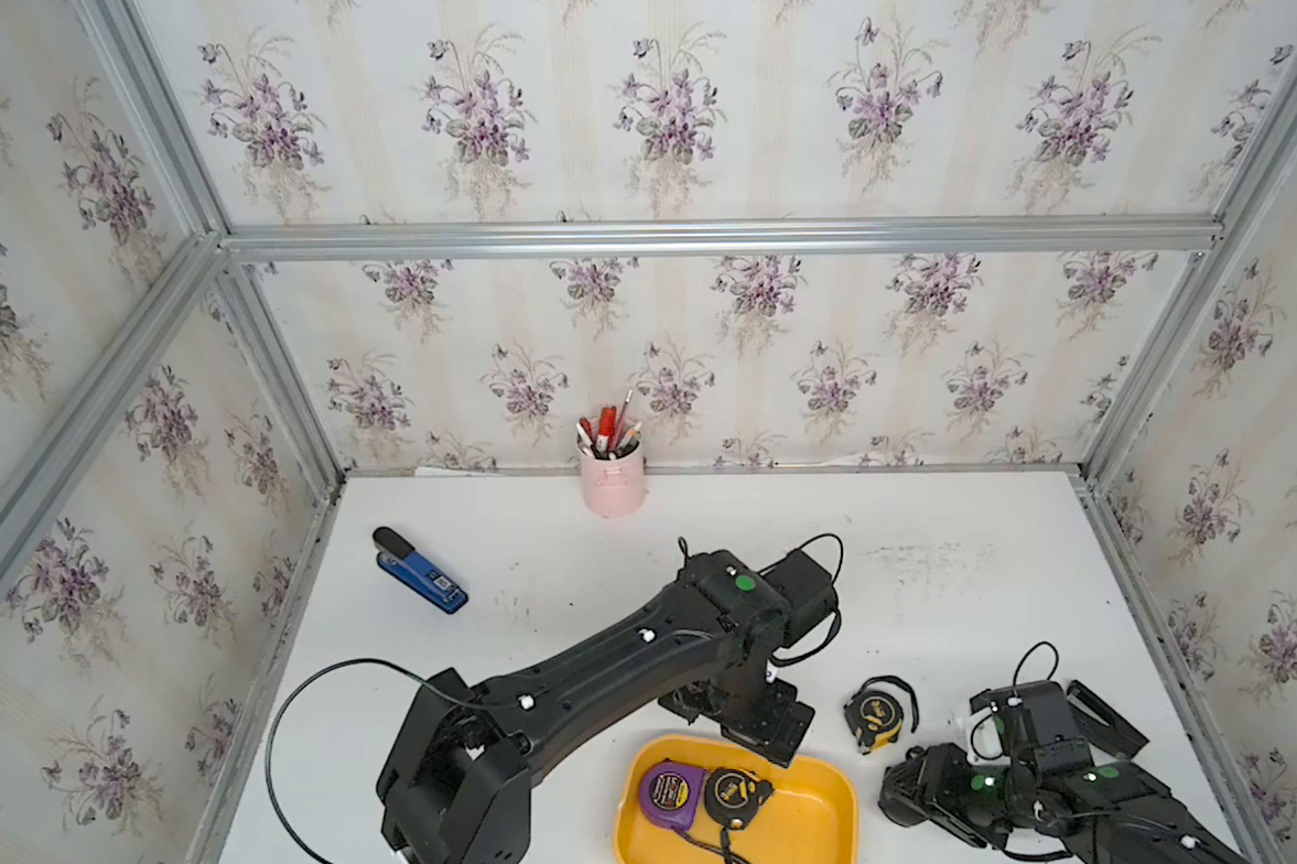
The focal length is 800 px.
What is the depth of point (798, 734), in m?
0.744
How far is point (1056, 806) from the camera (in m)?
0.627
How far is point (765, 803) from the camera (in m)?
0.888
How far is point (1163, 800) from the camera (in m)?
0.597
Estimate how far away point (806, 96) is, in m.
0.882
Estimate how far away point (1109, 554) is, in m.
1.159
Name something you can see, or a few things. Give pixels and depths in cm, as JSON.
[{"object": "small yellow black tape measure", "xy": [874, 715], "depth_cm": 93.9}, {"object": "red pens in cup", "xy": [607, 438], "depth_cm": 113.3}, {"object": "blue black stapler", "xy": [399, 559], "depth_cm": 106.7}, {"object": "pink pen holder cup", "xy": [611, 488], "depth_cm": 112.1}]
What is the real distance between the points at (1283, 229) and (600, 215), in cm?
78.1
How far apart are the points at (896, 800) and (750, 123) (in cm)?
75.0
